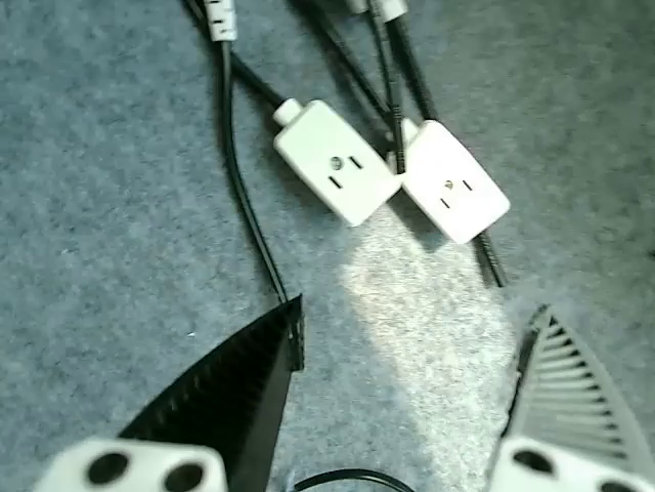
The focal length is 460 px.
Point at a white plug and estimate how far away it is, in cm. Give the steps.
Pixel: (323, 149)
Edge pixels: (280, 106), (379, 205)
Span in pixels = sqrt((379 - 280)**2 + (205 - 106)**2) = 140 px
Actual span ~ 5.9 cm
Depth = focal length * actual span / span in pixels = 460 * 5.9 / 140 = 19.4 cm
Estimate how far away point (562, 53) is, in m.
0.21
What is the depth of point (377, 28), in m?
0.19
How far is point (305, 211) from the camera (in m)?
0.22
